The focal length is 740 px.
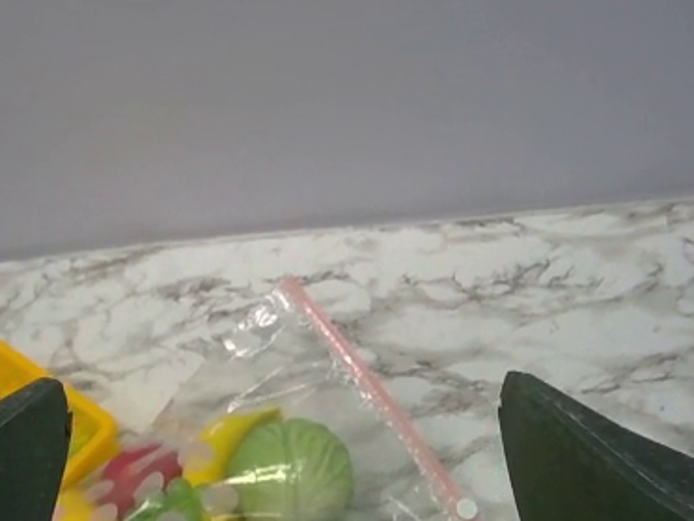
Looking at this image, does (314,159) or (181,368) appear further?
(314,159)

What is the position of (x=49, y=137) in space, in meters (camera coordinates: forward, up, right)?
(0.852, 0.145, -0.351)

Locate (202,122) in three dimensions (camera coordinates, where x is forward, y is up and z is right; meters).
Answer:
(0.805, 0.151, -0.159)

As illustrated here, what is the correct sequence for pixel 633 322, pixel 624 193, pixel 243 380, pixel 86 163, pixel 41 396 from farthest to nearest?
pixel 86 163, pixel 624 193, pixel 243 380, pixel 633 322, pixel 41 396

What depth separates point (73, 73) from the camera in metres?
0.785

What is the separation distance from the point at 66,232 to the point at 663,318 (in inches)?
28.70

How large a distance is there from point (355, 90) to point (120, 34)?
0.245m

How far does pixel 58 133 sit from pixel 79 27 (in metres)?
0.150

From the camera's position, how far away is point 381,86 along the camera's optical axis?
744mm

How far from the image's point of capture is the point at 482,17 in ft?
2.229

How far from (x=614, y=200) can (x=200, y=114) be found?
1.488ft

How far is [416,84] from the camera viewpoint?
29.00 inches

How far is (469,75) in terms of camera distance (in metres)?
0.722

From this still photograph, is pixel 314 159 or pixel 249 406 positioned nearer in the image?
pixel 249 406

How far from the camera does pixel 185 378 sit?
75.7 cm

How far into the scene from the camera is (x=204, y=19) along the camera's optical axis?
719 mm

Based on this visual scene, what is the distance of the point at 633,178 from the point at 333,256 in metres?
0.329

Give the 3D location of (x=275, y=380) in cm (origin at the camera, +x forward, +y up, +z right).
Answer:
(72.7, -12.0, -7.3)

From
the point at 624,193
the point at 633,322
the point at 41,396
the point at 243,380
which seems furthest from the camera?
the point at 624,193

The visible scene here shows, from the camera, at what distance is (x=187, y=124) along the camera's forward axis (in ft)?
2.657

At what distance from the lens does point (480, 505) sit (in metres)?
0.579

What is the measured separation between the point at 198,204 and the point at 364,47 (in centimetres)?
29.8

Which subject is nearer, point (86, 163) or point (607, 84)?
point (607, 84)
